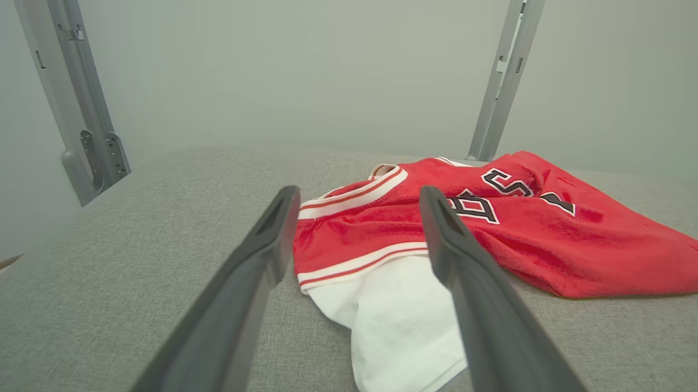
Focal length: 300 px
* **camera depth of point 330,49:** 0.681 m.
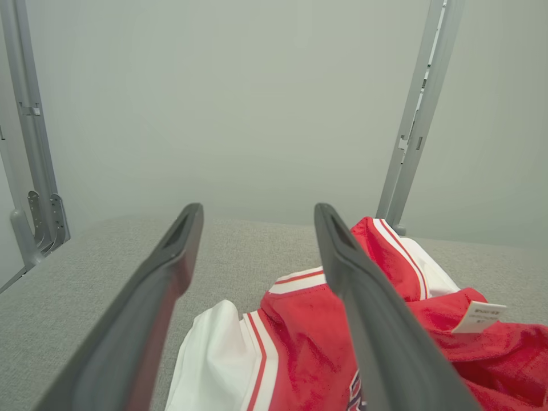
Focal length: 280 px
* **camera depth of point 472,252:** 0.496 m.
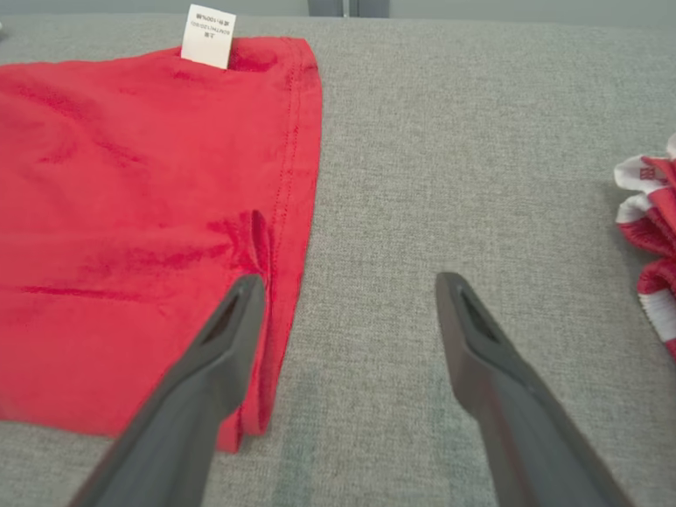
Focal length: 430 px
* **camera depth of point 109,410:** 0.147 m.
